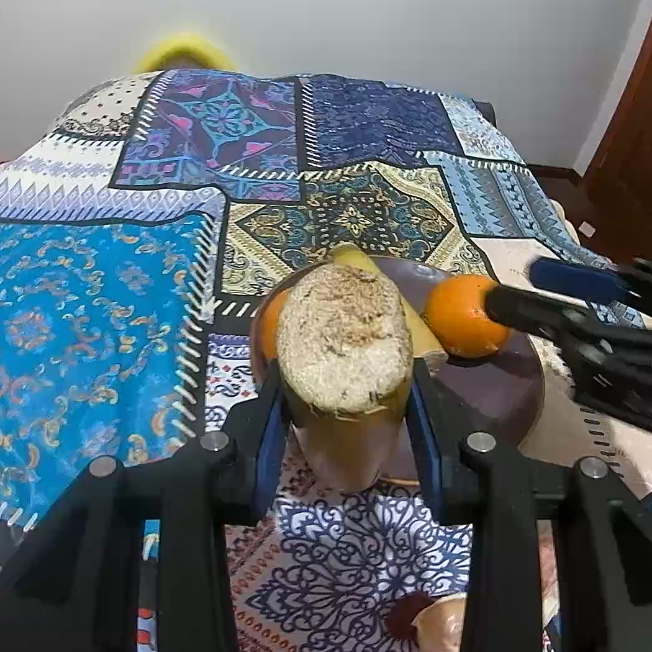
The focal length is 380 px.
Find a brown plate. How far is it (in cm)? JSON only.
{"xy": [502, 388], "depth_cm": 23.4}
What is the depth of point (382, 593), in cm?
14.1
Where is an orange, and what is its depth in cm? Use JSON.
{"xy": [457, 318], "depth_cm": 23.6}
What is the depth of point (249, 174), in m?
0.38
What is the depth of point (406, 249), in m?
0.34
